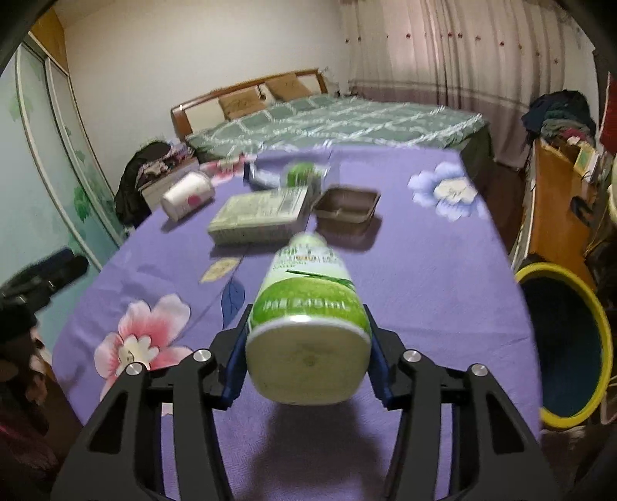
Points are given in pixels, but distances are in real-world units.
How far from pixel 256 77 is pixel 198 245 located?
2680 mm

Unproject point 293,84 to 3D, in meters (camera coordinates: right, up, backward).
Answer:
(-0.143, 1.912, -2.211)

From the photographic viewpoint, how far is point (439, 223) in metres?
0.25

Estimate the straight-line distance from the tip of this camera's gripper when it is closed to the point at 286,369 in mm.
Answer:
54

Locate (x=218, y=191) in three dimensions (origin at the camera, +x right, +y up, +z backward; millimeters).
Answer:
(-172, 119, -435)

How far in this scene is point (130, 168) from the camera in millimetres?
1547

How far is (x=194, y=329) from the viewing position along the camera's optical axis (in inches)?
7.93

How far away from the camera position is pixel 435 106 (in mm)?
1613

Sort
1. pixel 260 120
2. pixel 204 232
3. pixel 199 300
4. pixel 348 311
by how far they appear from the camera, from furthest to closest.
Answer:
pixel 260 120, pixel 204 232, pixel 199 300, pixel 348 311

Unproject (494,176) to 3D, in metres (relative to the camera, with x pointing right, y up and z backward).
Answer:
(1.916, 0.769, -1.743)

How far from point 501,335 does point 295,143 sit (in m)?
1.25

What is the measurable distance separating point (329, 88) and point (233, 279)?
132.92 inches

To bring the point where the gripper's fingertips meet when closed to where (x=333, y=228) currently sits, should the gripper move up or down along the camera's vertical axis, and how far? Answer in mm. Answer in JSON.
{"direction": "up", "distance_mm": 62}

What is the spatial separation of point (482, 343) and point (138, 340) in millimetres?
325

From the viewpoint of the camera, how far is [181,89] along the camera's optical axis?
1703 mm

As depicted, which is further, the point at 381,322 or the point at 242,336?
the point at 381,322

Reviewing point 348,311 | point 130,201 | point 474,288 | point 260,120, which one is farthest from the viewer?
point 260,120

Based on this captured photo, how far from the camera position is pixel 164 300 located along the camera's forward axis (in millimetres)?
237

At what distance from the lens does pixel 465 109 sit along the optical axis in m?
1.86

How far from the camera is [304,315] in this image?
0.08 metres

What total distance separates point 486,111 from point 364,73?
1743mm

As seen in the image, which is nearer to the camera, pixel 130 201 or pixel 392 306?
pixel 392 306

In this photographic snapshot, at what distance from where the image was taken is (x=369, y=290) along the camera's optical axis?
7.91 inches

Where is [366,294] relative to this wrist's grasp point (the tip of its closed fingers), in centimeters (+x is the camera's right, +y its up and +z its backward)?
(5.1, 0.0, -6.9)

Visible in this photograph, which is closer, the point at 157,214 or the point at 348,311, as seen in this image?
the point at 348,311

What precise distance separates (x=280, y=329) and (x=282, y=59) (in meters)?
3.13

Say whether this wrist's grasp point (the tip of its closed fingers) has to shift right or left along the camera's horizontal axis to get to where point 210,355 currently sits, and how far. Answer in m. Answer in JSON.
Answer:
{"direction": "left", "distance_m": 0.033}
